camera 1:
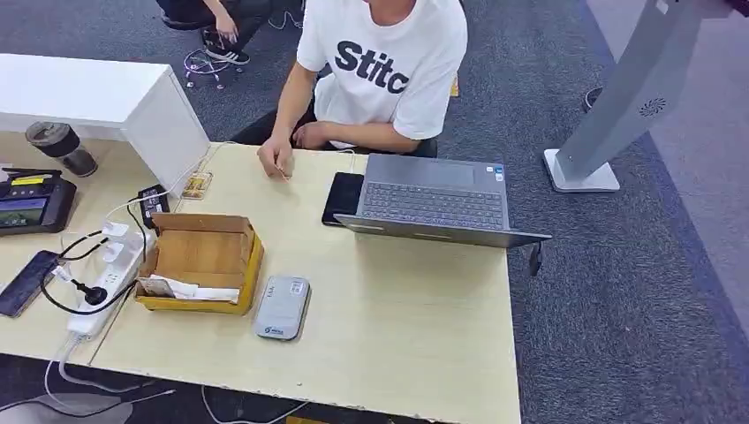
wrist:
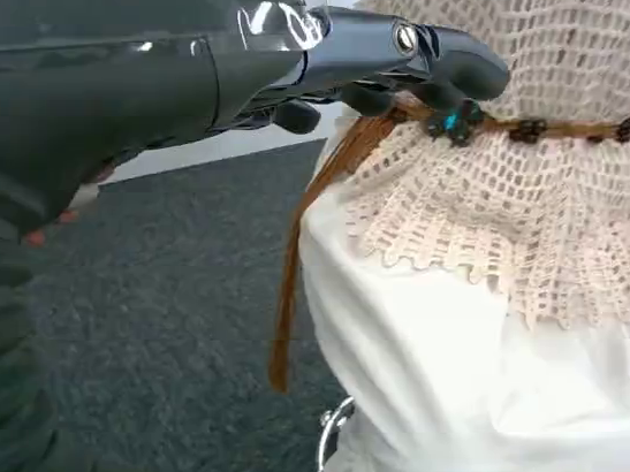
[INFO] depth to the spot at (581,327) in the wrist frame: 31.5 centimeters.
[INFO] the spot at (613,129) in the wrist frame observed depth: 34.1 centimeters.
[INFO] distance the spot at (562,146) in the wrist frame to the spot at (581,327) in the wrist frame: 13.2 centimeters.
